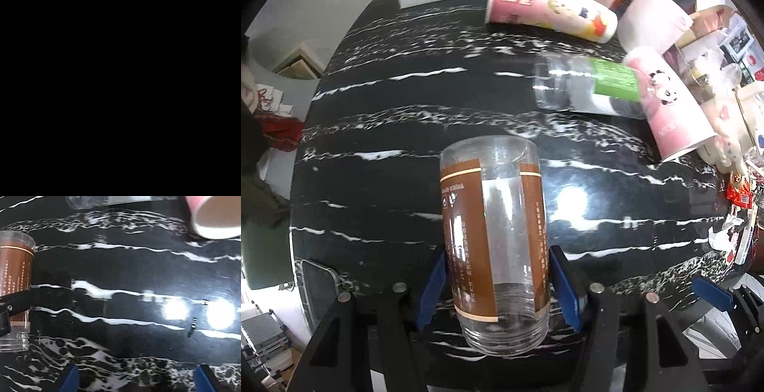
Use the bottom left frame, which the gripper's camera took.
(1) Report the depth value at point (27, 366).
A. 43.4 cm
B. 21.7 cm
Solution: B.
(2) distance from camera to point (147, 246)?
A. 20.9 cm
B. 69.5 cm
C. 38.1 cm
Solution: A.
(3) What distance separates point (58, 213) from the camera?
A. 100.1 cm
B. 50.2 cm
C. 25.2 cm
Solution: C.
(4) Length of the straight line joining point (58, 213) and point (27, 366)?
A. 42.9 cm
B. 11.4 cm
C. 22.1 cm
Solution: C.
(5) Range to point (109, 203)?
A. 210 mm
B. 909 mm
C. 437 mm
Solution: A.
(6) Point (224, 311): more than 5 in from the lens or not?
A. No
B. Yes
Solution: B.
